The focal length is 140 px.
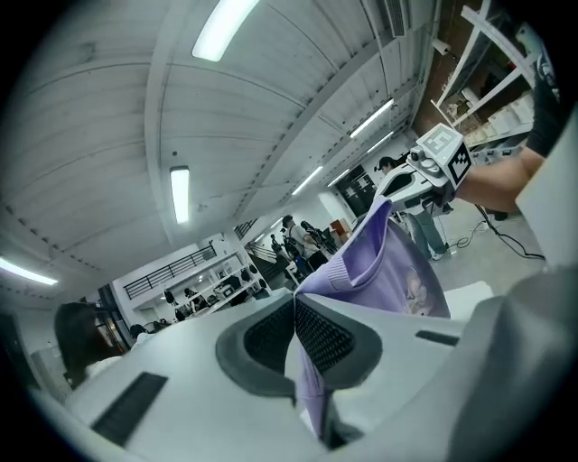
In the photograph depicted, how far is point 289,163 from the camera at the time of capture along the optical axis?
9.896 feet

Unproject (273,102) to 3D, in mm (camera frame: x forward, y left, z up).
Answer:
(1335, 231, 1578)

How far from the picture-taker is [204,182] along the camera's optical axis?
6.346 ft

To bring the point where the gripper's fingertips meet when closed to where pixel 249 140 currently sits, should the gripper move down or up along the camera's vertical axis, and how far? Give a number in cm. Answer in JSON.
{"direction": "up", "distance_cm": 134.3}

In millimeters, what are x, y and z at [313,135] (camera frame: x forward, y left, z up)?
(2479, -456, 1913)

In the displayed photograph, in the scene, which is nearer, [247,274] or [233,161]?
[233,161]

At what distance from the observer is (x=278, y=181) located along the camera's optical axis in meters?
3.575

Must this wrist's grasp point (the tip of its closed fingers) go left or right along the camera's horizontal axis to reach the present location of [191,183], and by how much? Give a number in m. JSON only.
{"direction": "left", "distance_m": 1.532}

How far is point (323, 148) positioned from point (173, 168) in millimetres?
3362

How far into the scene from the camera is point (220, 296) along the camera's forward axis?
104.54 inches

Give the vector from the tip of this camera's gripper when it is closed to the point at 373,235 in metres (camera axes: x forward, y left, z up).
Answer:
(0.085, -0.120, 0.041)

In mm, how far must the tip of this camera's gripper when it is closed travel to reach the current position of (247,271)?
3188

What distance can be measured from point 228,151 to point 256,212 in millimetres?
2880

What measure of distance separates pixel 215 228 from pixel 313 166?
11.423 feet

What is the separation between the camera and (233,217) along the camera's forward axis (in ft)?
12.825

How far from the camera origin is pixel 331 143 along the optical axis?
3.185 m

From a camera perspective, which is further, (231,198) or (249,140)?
(231,198)

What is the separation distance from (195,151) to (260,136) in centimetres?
95.2

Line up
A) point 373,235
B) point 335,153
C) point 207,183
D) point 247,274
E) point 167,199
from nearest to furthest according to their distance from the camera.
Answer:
1. point 373,235
2. point 167,199
3. point 207,183
4. point 247,274
5. point 335,153

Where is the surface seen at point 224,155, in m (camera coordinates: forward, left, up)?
(1.717, 0.971, 1.052)

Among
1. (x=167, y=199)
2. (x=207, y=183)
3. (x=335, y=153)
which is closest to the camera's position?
(x=167, y=199)

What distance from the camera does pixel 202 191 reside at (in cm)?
209.5

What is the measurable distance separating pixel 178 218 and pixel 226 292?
188.7 cm

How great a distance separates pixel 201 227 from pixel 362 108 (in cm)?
497.3

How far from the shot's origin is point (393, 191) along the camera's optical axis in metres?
0.229

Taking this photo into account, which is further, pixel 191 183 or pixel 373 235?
pixel 191 183

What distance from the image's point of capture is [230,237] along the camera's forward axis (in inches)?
145.99
